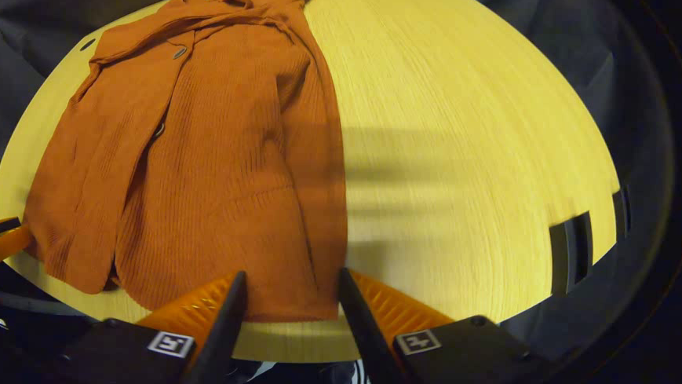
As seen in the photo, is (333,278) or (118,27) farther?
(118,27)

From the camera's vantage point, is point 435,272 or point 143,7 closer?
point 435,272

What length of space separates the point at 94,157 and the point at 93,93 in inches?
5.76

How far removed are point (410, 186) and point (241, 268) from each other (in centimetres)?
12.2

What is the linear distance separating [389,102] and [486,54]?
195 millimetres

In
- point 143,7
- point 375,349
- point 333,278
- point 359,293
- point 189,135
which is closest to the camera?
point 375,349

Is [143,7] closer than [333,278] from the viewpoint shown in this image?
No

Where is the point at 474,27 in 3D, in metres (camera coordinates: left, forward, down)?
(-0.228, 0.269, -0.273)

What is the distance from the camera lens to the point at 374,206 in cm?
16.0

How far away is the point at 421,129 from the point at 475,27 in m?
0.290

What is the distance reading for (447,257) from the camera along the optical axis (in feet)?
0.485

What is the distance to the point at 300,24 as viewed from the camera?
0.736ft

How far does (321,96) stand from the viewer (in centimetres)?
18.8

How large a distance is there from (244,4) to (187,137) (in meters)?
0.247

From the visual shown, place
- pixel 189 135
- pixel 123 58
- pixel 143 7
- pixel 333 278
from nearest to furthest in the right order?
pixel 333 278
pixel 189 135
pixel 123 58
pixel 143 7

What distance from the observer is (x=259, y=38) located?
21.9 centimetres

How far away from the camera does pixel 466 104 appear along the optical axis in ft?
0.650

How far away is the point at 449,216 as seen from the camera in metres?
0.158

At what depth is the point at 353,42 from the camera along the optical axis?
0.228 m

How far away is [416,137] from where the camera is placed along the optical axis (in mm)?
181

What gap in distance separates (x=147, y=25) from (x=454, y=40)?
433 mm

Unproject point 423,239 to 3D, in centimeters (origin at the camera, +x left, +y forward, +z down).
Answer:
(-5.3, 15.2, 3.4)

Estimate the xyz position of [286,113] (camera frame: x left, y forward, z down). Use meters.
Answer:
(0.040, 0.178, -0.067)
